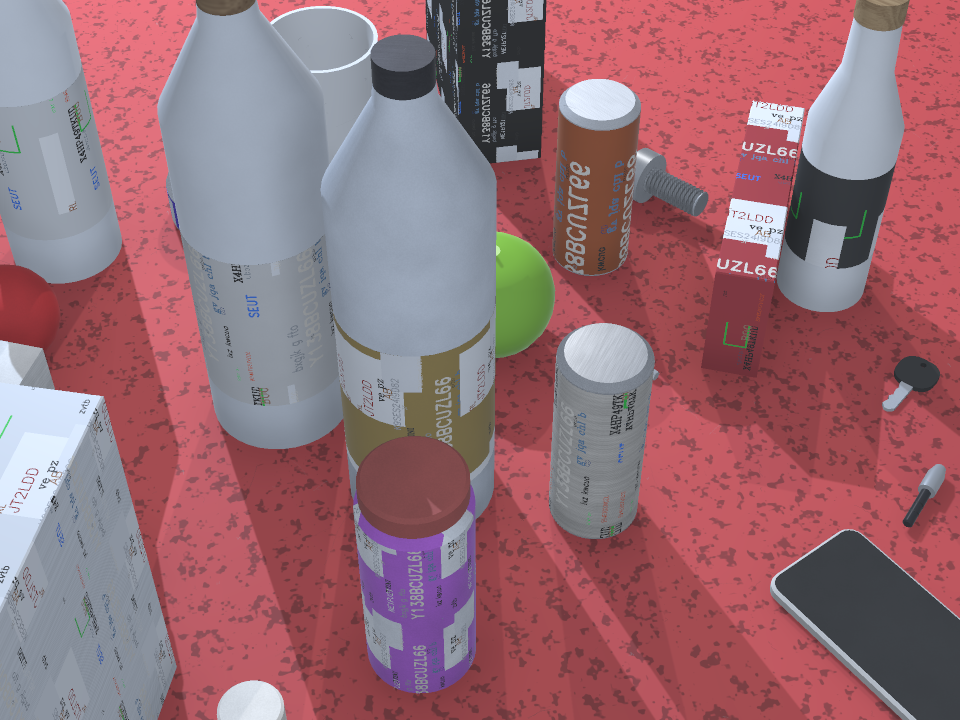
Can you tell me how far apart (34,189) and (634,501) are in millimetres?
441

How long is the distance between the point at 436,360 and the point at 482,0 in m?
0.35

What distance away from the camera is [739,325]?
94.1 centimetres

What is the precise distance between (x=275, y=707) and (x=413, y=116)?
290 millimetres

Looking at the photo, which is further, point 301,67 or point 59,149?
point 59,149

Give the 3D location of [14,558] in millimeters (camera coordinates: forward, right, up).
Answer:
(598, -187, -80)

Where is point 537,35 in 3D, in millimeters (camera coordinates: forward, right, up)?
(1050, 41, 229)

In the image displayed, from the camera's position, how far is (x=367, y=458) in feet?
2.38

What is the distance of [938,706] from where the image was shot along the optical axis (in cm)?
79.2

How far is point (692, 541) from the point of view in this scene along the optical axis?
87.8cm

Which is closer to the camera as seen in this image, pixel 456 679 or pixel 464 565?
pixel 464 565

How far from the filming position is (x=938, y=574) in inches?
33.91

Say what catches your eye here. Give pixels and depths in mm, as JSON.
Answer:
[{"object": "plug", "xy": [925, 492], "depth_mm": 893}, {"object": "jar", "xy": [417, 562], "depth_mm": 716}]

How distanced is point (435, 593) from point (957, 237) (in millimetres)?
531

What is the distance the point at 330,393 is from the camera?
36.11 inches

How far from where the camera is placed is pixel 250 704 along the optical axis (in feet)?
2.36

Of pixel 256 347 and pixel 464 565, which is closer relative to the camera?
pixel 464 565

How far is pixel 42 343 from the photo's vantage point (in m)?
0.95
